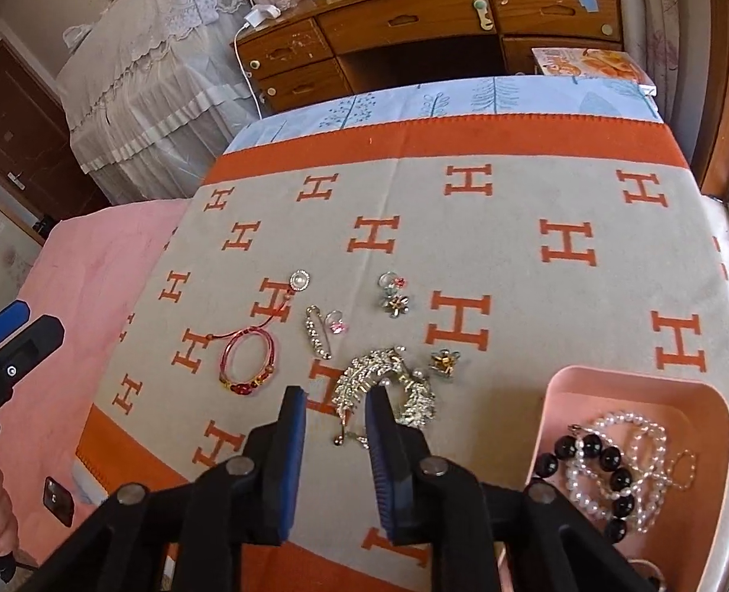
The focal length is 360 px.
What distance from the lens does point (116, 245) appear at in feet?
2.832

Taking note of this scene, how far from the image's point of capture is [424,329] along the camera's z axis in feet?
0.872

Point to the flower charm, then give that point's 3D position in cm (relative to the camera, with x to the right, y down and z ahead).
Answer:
[395,303], at (2.4, 0.6, 27.7)

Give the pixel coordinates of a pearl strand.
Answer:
(623, 431)

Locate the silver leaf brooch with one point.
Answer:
(359, 375)

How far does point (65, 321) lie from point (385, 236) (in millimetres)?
1009

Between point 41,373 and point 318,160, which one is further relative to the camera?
point 41,373

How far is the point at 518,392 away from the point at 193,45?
1.424 metres

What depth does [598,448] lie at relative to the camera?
0.161m

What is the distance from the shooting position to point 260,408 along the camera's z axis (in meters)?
0.279

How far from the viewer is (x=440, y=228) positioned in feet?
1.013

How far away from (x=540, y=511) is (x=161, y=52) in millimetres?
1565

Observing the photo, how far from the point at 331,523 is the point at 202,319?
0.251 metres

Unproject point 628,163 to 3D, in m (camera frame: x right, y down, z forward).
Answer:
(0.262, -0.130, 0.267)

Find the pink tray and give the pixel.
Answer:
(688, 404)

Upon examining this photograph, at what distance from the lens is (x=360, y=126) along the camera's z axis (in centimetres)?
44.0

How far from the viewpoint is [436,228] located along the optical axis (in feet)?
1.018

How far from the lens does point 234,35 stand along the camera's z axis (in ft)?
3.370

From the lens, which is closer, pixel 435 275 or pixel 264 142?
pixel 435 275

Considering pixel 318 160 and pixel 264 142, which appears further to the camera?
pixel 264 142

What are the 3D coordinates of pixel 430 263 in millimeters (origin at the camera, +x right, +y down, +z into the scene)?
(54, -27, 294)
